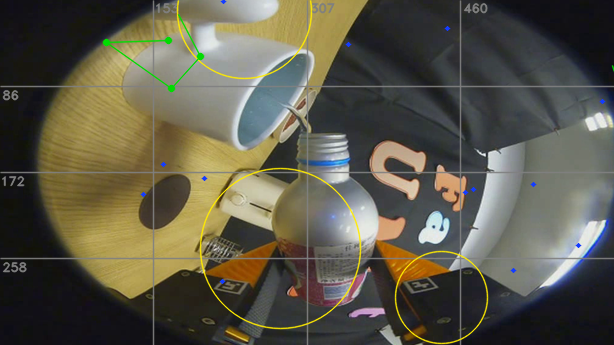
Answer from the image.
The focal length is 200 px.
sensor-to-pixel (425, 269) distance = 8.5 cm
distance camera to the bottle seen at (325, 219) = 9.6 cm
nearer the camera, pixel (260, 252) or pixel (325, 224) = pixel (325, 224)
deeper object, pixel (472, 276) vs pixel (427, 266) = pixel (427, 266)
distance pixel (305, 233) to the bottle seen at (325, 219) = 1.4 cm
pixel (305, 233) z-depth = 9.8 cm
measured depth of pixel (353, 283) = 11.6 cm
